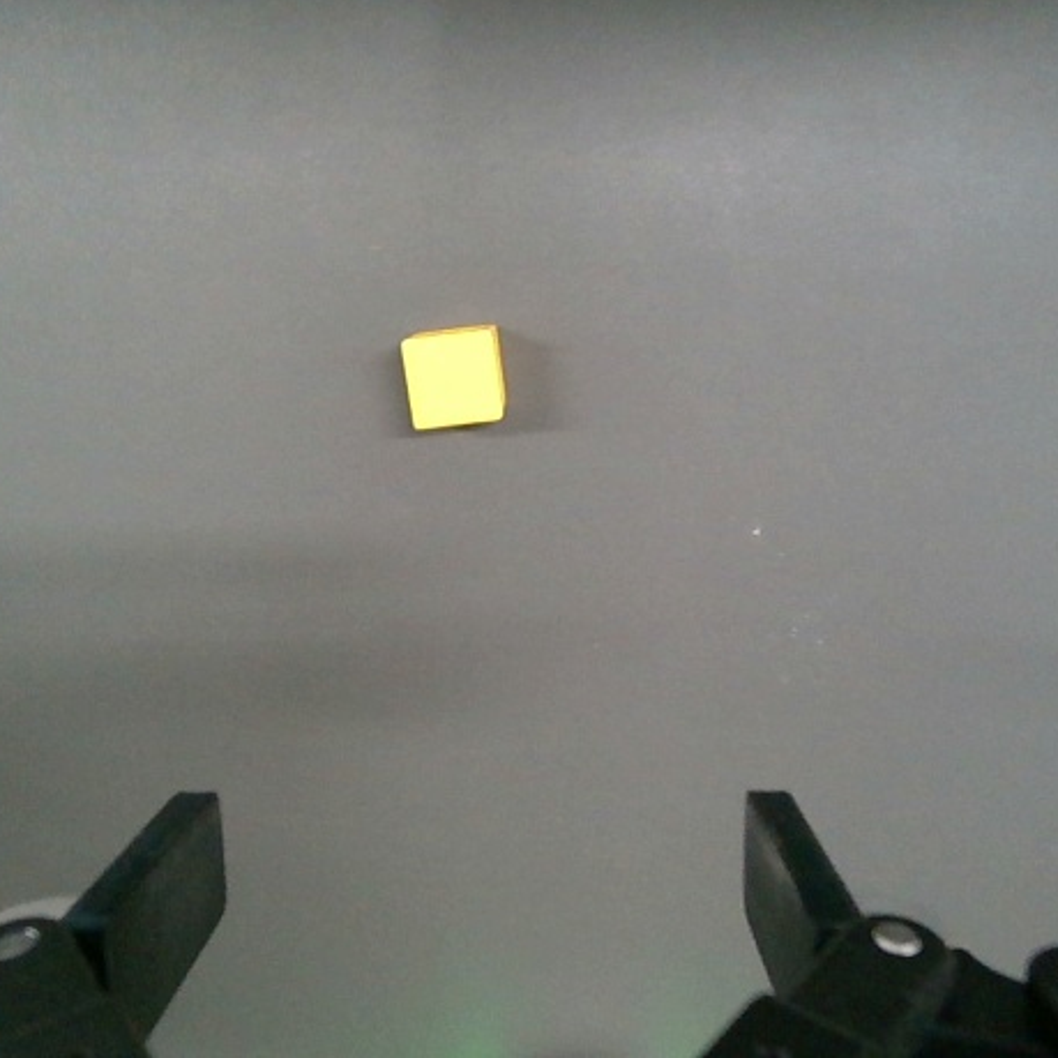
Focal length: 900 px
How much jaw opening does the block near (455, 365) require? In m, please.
0.052 m

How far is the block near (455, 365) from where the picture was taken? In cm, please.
49.2 cm

